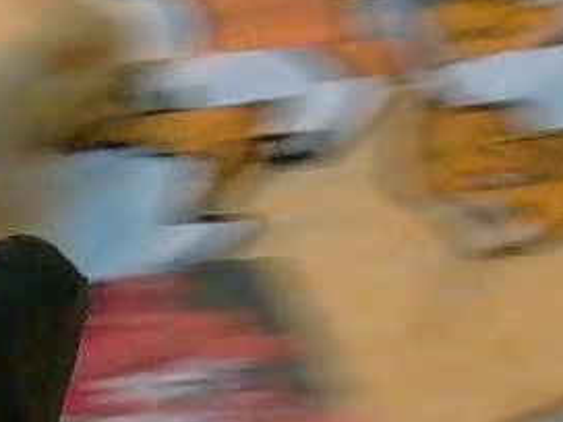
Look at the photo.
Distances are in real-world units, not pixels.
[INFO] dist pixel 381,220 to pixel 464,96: 11.3 cm
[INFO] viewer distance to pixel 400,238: 36.2 cm
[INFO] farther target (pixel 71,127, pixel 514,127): Pixel 514,127
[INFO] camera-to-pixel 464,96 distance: 44.7 cm
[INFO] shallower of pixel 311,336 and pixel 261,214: Pixel 311,336
